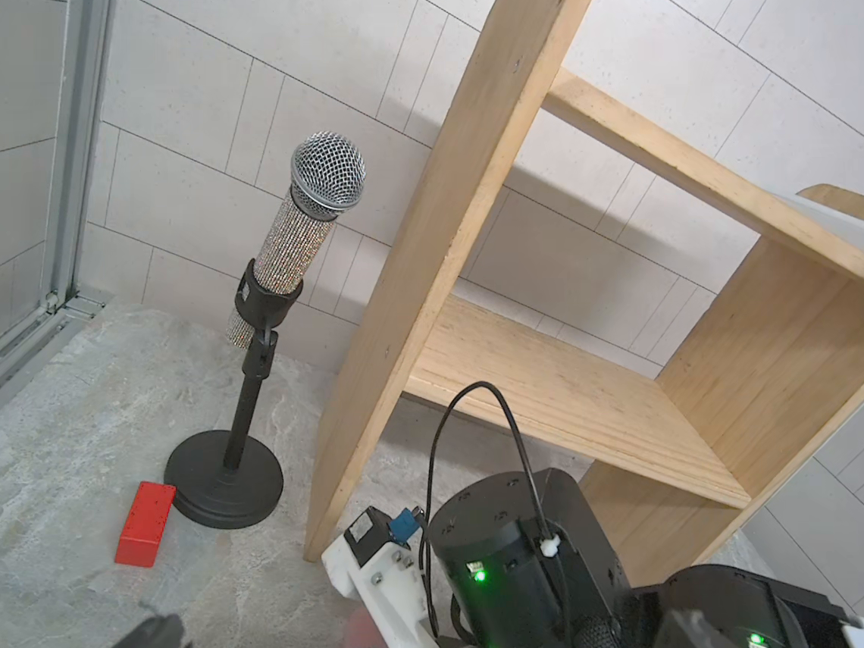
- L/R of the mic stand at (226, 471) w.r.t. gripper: left
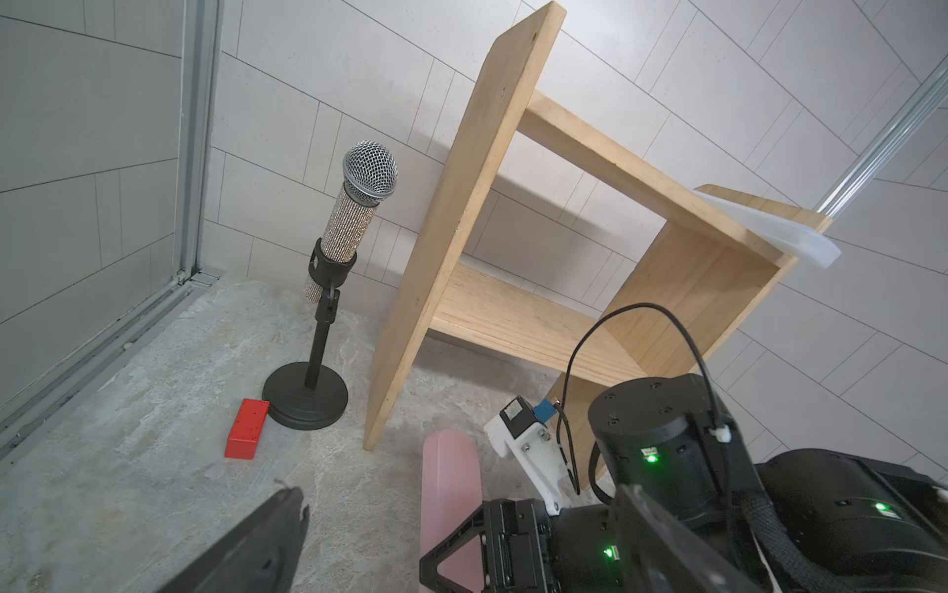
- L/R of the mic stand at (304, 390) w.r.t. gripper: left
